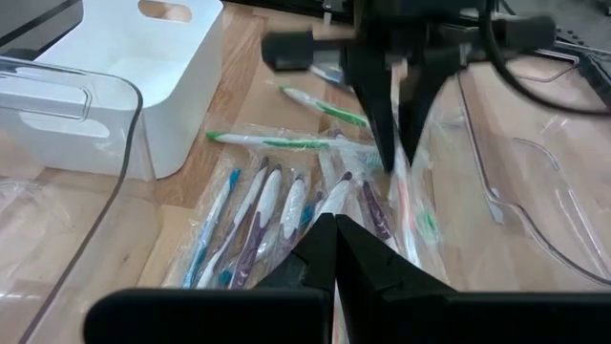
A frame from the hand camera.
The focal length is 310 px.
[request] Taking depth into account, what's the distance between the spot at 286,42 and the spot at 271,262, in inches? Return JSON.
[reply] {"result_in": 5.8}
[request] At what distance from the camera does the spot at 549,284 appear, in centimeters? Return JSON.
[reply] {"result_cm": 24.0}
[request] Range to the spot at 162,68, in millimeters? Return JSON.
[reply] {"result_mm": 361}
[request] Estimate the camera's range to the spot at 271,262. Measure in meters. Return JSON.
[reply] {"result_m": 0.221}
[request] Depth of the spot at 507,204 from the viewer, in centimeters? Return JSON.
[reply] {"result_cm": 29.1}
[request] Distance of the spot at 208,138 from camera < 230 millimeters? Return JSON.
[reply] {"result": false}
